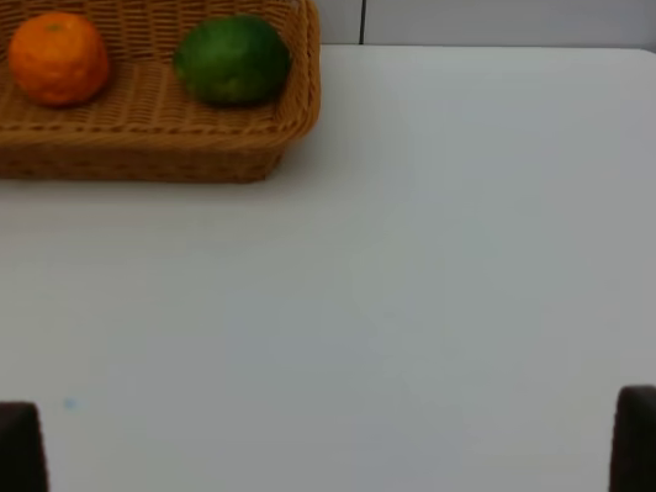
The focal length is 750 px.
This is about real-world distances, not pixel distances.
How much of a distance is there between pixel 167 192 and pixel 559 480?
1.031 feet

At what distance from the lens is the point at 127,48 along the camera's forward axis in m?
0.630

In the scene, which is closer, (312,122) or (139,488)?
(139,488)

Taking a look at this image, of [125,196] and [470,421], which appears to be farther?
[125,196]

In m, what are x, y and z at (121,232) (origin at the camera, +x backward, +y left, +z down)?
(-0.506, 0.140, -0.009)

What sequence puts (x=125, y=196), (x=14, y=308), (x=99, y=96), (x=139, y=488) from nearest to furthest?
(x=139, y=488), (x=14, y=308), (x=125, y=196), (x=99, y=96)

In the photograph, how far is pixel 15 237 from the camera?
1.637 ft

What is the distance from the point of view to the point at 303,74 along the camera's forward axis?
52.7 cm

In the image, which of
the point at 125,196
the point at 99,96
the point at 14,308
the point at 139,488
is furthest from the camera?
the point at 99,96

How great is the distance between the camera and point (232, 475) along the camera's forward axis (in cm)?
39.5

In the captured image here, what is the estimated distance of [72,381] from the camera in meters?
0.428

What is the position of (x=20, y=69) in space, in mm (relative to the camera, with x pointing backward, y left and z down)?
(-553, 227, -130)

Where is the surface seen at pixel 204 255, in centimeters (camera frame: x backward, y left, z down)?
(-49.5, 8.2, 0.7)

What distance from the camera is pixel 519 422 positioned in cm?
42.2

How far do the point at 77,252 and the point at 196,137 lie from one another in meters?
0.110

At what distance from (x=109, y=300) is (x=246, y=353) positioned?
96mm

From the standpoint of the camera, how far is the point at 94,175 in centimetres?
52.9

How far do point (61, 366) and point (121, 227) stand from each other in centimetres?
11.2

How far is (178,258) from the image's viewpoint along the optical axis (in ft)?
1.616

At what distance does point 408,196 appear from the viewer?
1.771 feet

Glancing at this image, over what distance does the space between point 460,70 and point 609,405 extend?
1.062 ft

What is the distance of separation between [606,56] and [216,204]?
37.3cm

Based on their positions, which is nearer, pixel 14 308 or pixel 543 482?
pixel 543 482
